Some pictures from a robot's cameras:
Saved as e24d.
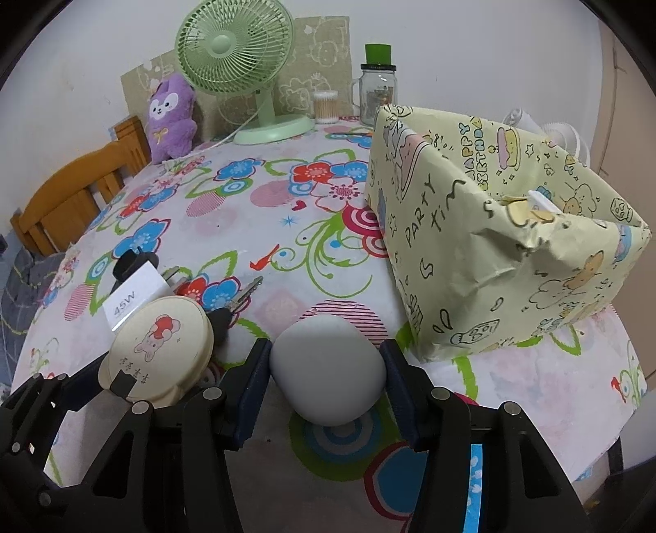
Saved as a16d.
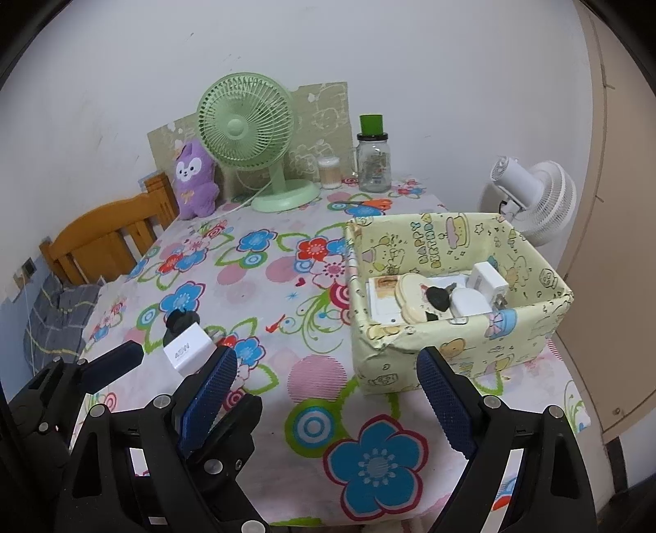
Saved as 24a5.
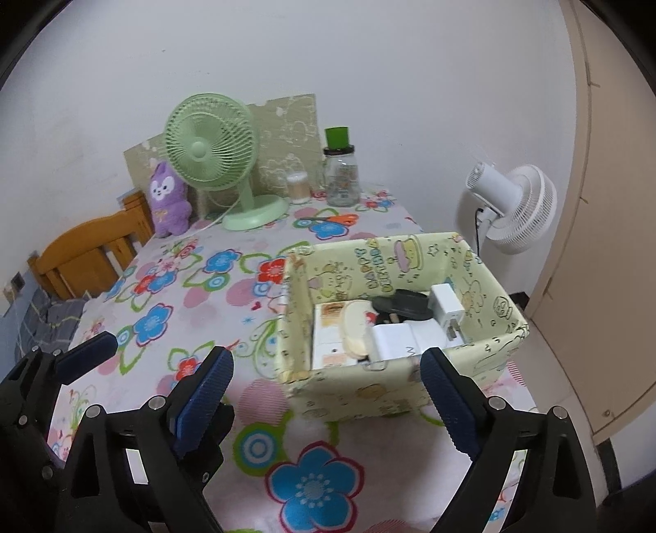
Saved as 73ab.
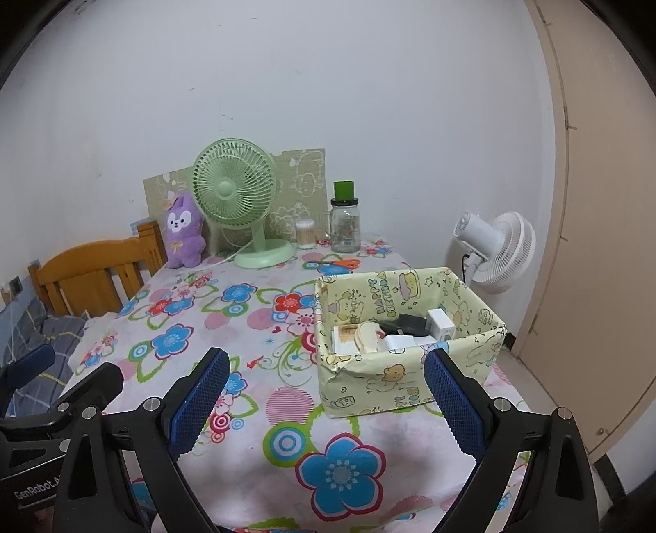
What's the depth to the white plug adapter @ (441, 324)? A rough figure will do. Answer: 311 mm
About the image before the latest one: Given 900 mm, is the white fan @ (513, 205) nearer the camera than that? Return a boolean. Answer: true
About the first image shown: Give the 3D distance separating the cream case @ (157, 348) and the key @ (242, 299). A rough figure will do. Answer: 70 mm
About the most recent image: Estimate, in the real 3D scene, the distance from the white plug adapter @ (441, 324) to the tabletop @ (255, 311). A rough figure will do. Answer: 315 mm
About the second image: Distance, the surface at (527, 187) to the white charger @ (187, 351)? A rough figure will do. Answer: 831 mm
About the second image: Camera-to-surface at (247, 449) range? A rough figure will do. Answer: 85 mm
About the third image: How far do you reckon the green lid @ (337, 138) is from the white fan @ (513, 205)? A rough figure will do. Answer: 504 mm
